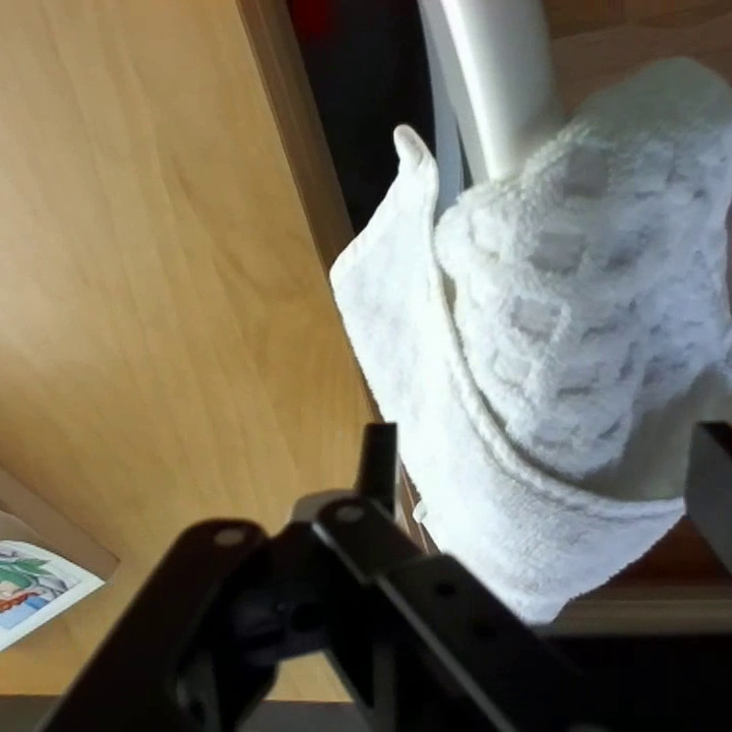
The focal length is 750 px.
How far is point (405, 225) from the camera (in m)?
0.276
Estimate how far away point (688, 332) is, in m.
0.242
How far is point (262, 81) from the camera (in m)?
0.349
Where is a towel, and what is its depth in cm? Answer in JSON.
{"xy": [553, 352], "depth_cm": 19.3}
